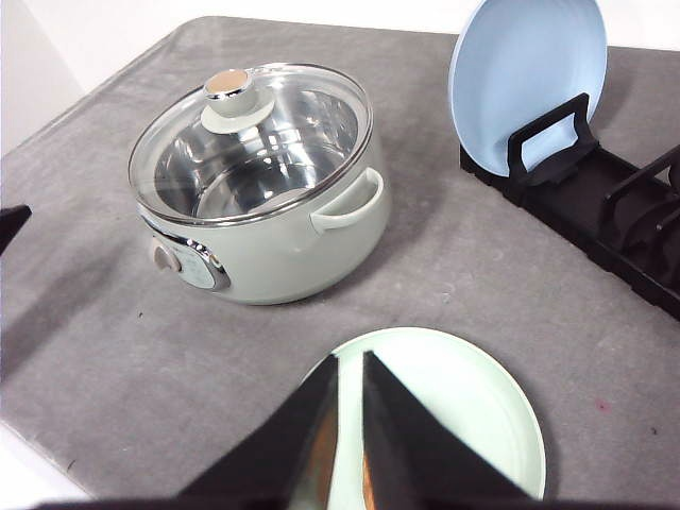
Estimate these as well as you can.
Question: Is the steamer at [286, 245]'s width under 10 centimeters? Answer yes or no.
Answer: no

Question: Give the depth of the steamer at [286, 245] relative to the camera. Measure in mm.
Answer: Roughly 410 millimeters.

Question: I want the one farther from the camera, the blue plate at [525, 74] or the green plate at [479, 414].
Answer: The blue plate is the farther one.

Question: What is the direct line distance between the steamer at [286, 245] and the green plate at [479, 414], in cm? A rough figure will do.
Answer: Somewhere around 21 centimeters.

